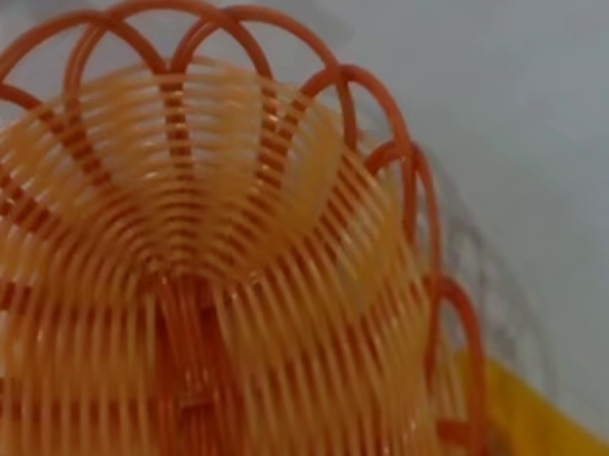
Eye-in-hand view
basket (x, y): (161, 435)
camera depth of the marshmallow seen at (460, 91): not in this picture
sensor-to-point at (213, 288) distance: 10.7 inches
